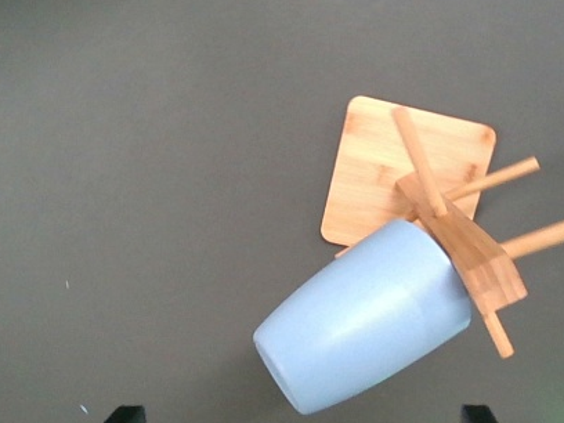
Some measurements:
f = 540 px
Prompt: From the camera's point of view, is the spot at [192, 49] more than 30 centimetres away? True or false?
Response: true

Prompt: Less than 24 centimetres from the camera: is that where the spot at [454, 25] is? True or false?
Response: false

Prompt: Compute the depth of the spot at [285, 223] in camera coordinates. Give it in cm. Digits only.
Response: 60.3

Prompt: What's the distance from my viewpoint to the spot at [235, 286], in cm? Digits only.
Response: 62.2

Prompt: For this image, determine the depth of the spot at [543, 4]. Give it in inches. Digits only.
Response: 21.1

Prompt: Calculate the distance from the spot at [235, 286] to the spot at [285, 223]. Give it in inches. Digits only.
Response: 3.7

